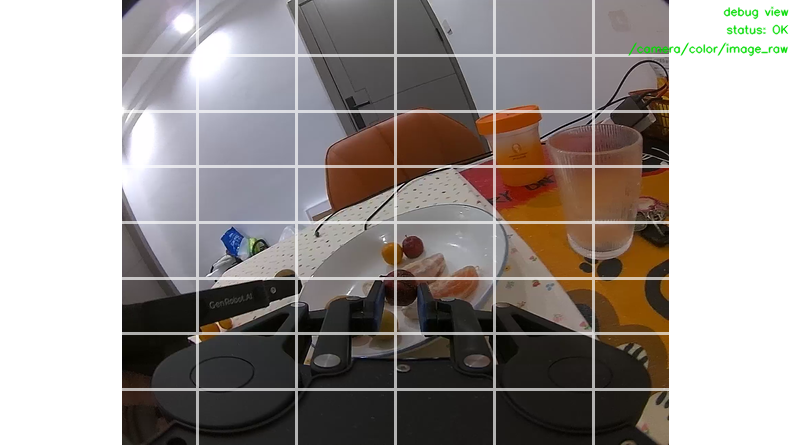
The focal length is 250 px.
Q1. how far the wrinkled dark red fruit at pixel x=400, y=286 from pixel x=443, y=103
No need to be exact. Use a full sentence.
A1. The segment joining the wrinkled dark red fruit at pixel x=400, y=286 and pixel x=443, y=103 has a length of 1672 millimetres.

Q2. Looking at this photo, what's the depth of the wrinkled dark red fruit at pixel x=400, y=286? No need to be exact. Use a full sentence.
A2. Along the camera's viewing axis, the wrinkled dark red fruit at pixel x=400, y=286 is 134 millimetres out.

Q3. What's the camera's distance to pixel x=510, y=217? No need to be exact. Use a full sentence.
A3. The estimated depth of pixel x=510, y=217 from the camera is 289 millimetres.

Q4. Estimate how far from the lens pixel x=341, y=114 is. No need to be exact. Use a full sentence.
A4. Pixel x=341, y=114 appears at a camera distance of 1538 millimetres.

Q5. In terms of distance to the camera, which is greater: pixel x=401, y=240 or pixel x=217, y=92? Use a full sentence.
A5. Between pixel x=401, y=240 and pixel x=217, y=92, the one lying at greater depth is pixel x=217, y=92.

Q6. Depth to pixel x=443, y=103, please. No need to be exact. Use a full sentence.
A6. Seen from the camera, pixel x=443, y=103 lies at a depth of 1551 millimetres.

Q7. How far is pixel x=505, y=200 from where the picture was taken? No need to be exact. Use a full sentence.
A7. Looking through the camera, pixel x=505, y=200 is about 331 millimetres away.

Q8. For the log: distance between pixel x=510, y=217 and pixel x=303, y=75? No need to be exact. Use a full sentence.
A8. distance from pixel x=510, y=217 to pixel x=303, y=75 is roughly 1702 millimetres

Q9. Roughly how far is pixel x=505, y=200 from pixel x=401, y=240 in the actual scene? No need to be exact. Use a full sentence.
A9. The Euclidean distance from pixel x=505, y=200 to pixel x=401, y=240 measures 154 millimetres.

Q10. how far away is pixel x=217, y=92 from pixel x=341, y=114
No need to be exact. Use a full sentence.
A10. The distance separating pixel x=341, y=114 and pixel x=217, y=92 is roughly 1056 millimetres.

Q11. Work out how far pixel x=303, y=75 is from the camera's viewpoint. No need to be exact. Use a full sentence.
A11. The camera's distance to pixel x=303, y=75 comes out to 1414 millimetres.

